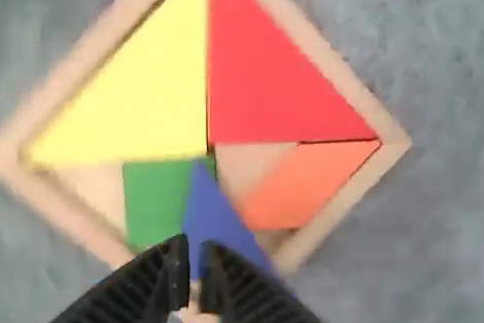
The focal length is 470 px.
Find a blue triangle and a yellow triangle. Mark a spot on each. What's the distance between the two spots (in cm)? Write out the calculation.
Blue triangle: at (210, 218), depth: about 17.7 cm
Yellow triangle: at (139, 111), depth: about 17.7 cm
Difference in the image plane: about 4.9 cm
Depth difference = 17.7 - 17.7 = 0.0 cm
Total distance = sqrt(difference in the image plane^2 + depth difference^2) = sqrt(4.9^2 + 0.0^2) = 4.9 cm
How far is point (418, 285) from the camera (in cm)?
21.9
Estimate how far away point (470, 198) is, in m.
0.213
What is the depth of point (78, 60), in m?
0.170
